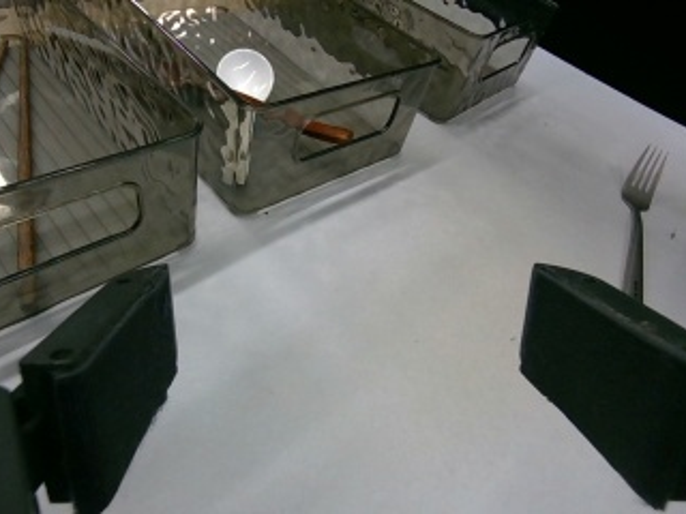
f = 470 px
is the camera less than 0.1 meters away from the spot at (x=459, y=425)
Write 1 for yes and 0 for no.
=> 0
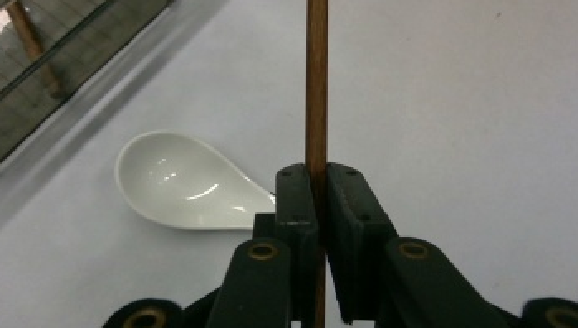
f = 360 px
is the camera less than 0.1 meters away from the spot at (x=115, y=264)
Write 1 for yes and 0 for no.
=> 0
